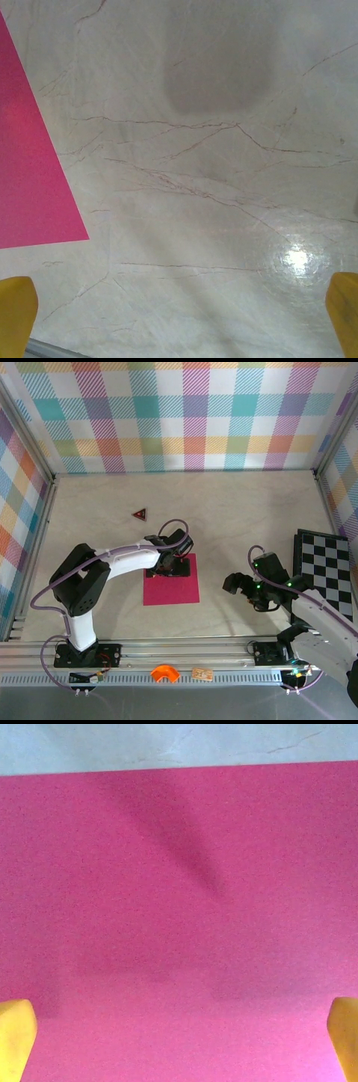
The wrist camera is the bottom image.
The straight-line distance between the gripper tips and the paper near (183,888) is 0.04 meters.
